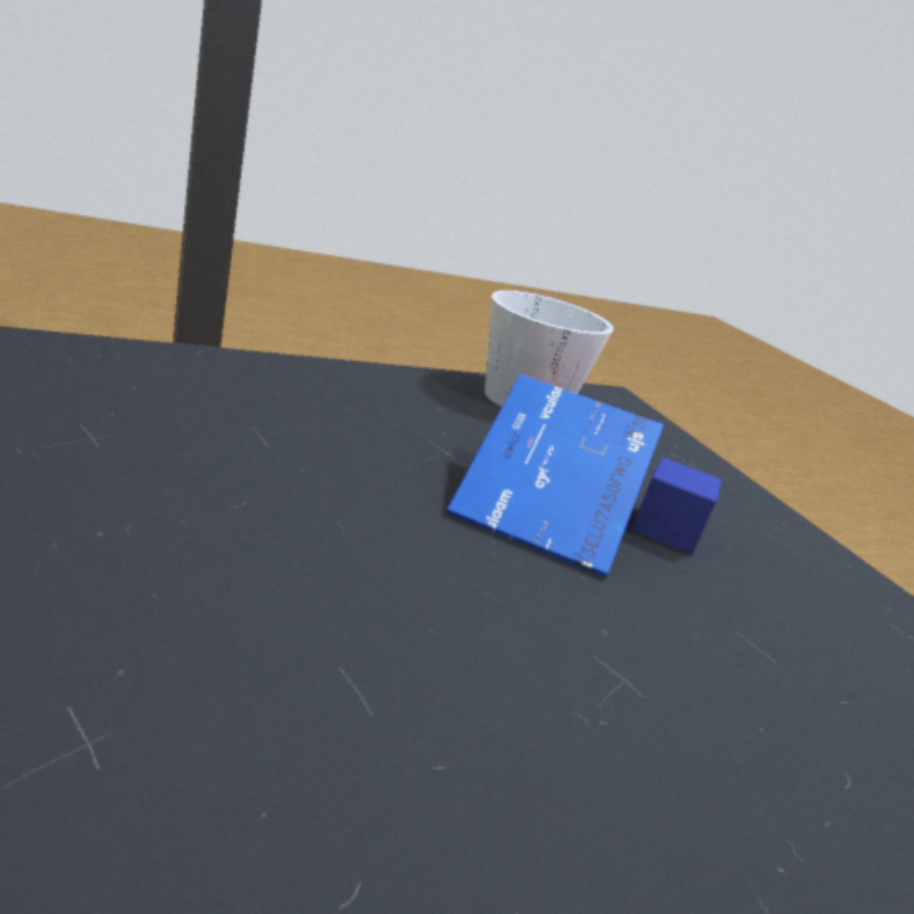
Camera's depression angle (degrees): 24
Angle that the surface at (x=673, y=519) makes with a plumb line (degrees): 0
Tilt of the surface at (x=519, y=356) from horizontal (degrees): 80
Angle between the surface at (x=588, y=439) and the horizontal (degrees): 33
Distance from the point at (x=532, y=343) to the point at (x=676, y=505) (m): 0.20
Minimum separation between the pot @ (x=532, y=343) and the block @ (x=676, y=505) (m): 0.14
